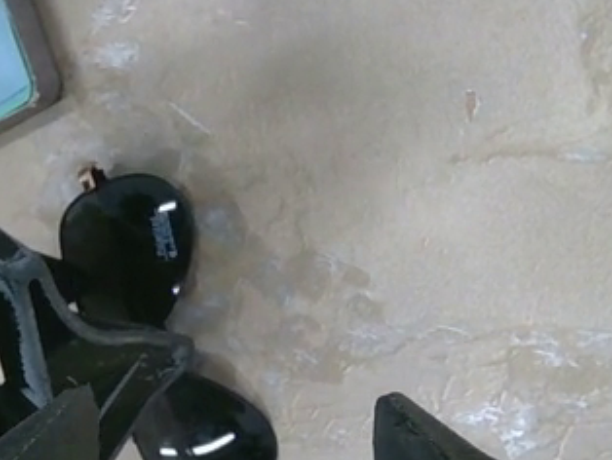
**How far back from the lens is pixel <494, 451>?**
~10.3 inches.

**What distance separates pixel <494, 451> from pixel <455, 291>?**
~2.3 inches.

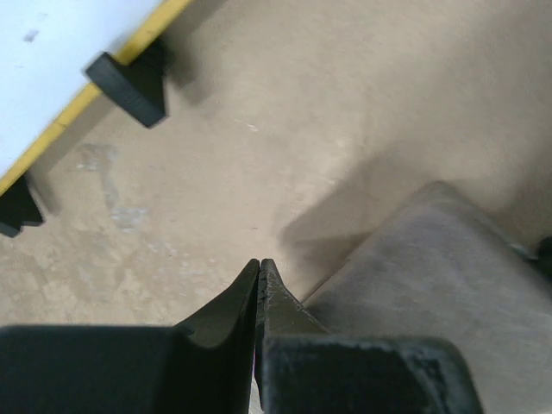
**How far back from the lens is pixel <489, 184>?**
~4.6 inches.

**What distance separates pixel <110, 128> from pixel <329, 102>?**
~4.8 inches.

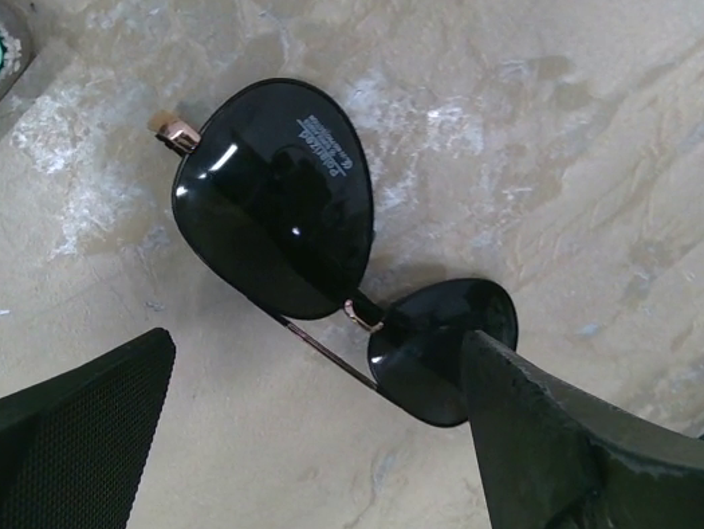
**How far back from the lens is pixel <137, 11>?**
~4.9 inches.

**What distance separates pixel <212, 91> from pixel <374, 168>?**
~2.0 inches.

